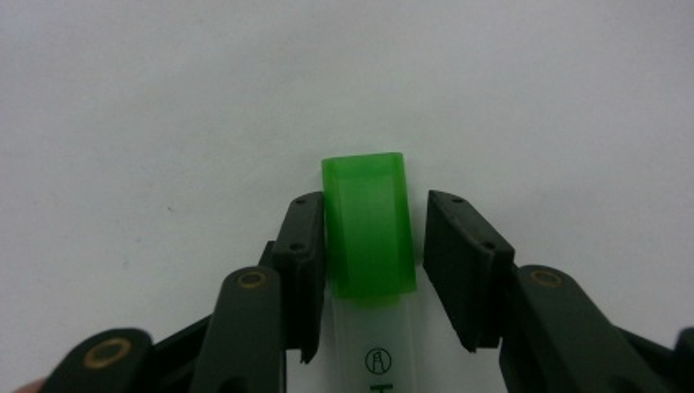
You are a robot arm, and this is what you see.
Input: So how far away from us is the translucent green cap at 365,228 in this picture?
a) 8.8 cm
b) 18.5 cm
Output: a
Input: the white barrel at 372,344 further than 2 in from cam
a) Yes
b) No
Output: a
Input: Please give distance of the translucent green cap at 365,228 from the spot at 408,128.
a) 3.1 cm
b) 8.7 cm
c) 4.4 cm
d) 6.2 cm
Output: c
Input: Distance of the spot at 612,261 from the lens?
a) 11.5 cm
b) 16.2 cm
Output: a
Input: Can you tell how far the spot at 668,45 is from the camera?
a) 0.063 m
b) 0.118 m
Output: b
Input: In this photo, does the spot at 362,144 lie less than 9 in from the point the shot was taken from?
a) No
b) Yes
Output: b
